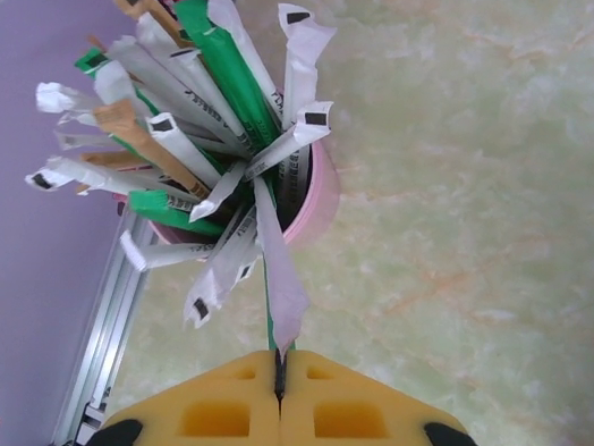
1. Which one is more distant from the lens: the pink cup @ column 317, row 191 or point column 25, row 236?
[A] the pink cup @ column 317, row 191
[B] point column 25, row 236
B
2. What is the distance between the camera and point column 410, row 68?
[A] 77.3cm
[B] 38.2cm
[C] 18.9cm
B
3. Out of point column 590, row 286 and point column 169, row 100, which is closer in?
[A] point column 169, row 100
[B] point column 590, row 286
A
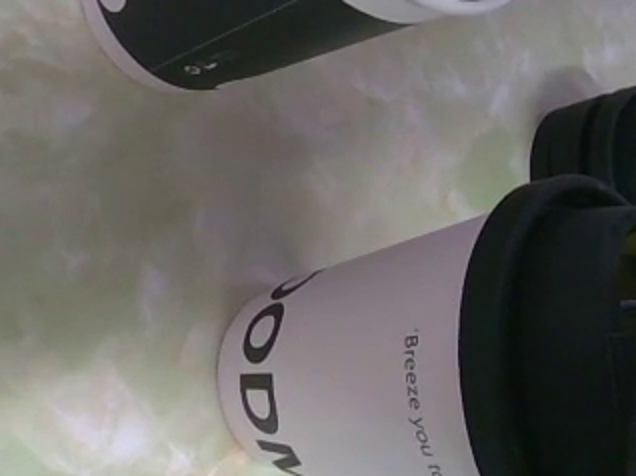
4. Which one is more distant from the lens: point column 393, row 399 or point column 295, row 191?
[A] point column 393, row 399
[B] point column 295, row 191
B
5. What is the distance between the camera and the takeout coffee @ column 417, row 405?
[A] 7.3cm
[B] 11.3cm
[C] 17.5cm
C
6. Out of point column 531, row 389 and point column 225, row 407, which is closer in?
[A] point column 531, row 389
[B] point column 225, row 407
A
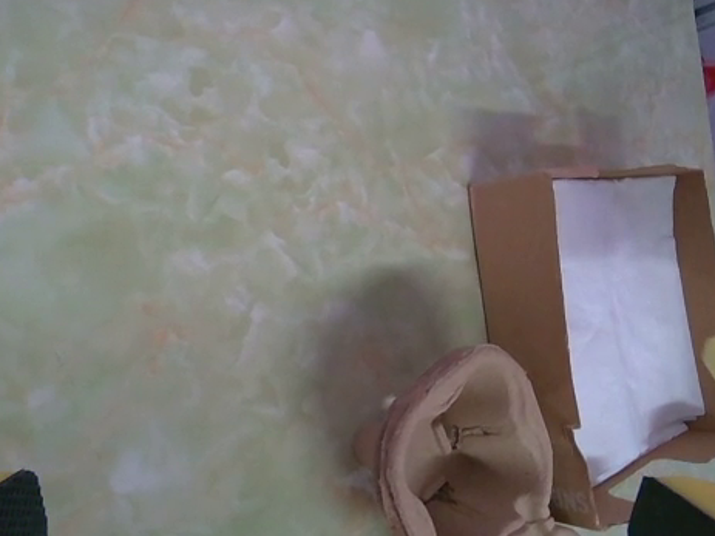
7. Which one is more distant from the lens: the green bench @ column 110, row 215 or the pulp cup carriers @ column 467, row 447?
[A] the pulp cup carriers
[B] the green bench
A
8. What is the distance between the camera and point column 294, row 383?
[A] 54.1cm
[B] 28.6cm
B
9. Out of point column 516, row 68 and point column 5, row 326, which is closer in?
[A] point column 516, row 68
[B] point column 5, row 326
B
